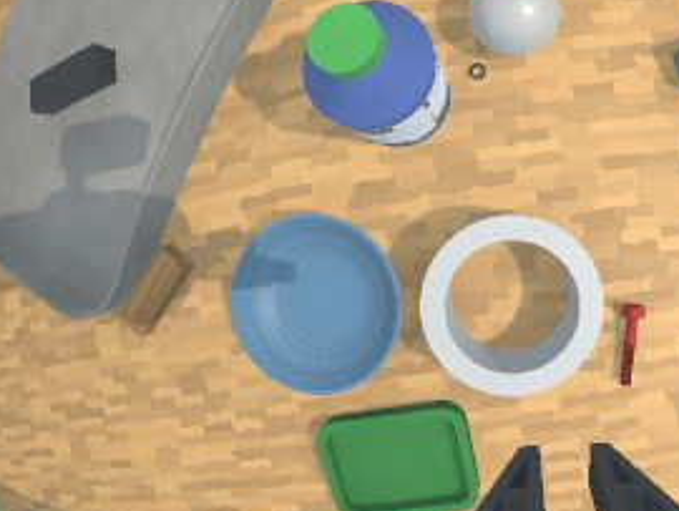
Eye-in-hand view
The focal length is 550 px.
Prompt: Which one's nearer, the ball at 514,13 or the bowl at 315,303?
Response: ball

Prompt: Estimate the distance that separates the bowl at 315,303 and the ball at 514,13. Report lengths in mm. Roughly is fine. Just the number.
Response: 217

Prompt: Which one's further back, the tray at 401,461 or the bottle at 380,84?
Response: tray

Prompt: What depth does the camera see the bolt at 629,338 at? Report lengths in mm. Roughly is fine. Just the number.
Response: 303

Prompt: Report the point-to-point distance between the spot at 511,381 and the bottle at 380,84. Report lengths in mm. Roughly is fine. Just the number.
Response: 177

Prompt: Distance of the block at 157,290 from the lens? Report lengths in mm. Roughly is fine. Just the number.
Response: 384

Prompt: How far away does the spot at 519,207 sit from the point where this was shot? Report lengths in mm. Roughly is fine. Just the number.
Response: 327

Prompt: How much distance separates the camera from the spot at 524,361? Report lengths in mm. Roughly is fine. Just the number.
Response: 309

